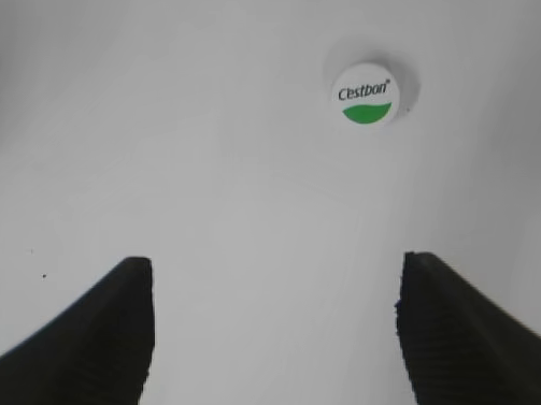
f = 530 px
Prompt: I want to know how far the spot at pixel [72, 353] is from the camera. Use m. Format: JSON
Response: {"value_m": 0.081}

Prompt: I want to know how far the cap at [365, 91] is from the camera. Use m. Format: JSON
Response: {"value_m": 0.219}

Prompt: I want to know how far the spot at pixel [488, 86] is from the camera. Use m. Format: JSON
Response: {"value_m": 0.224}

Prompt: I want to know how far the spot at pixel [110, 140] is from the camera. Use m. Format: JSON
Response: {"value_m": 0.253}

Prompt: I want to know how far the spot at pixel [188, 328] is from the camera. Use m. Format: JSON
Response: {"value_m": 0.270}

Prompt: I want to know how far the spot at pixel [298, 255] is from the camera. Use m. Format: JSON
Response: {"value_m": 0.253}

